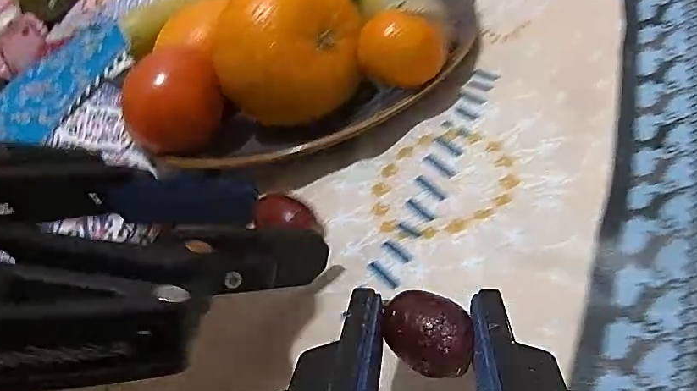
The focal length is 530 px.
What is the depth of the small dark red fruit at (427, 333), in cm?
12.3
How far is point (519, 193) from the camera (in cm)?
17.7
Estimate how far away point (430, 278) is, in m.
0.162
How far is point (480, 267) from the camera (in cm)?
16.0
